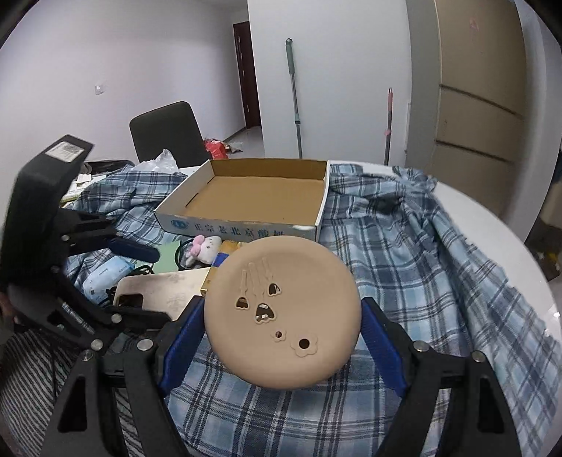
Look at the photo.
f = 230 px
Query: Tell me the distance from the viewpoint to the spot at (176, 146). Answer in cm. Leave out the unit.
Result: 104.9
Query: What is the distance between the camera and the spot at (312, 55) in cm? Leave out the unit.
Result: 103.5
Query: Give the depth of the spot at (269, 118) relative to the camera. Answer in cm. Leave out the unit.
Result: 134.3
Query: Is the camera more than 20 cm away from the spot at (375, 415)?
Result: No
